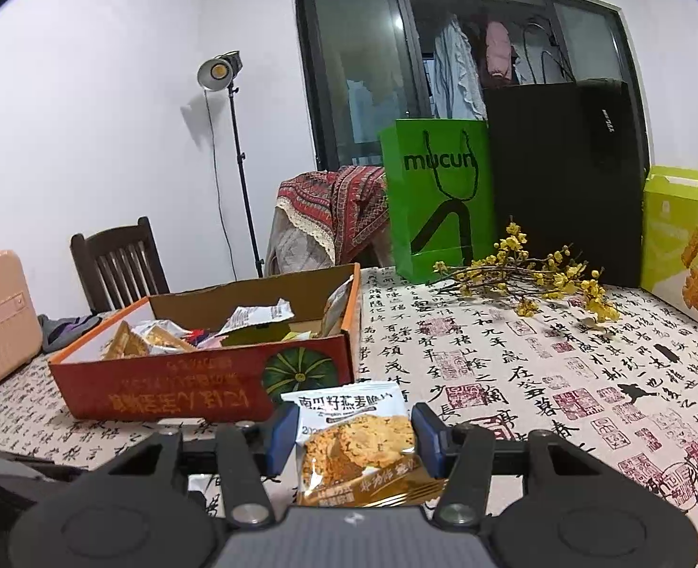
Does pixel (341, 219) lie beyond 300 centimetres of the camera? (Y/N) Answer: N
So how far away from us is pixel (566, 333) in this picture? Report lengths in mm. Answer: ~327 millimetres
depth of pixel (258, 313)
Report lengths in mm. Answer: ~269 millimetres
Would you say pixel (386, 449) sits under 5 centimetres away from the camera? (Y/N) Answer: N
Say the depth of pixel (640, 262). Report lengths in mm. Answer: ~407 millimetres
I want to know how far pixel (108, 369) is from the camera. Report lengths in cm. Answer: ~25.5 centimetres
